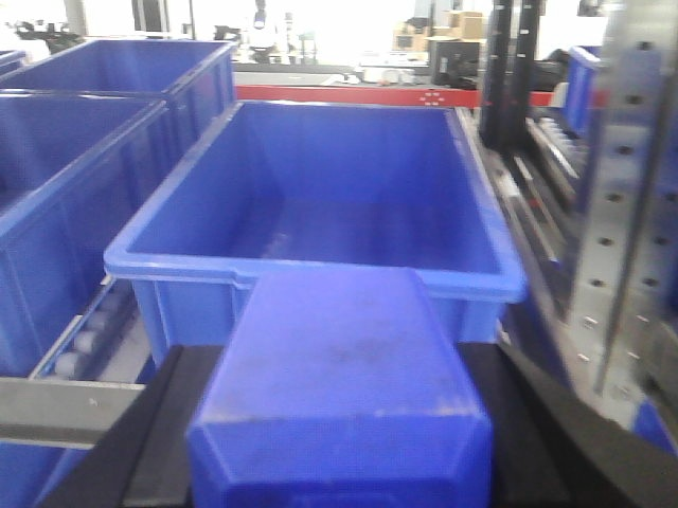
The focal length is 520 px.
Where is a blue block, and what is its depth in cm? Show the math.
Position in the image: (339, 370)
Endpoints: (207, 387), (474, 387)
Size in the image = 474 - 207 = 267 px
Real size ≈ 3.7 cm
Distance from the camera = focal length * real size / size in the image = 520 * 3.7 / 267 = 7.2 cm
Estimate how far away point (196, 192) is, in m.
0.613
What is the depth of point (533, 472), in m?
0.073
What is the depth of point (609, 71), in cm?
46.1
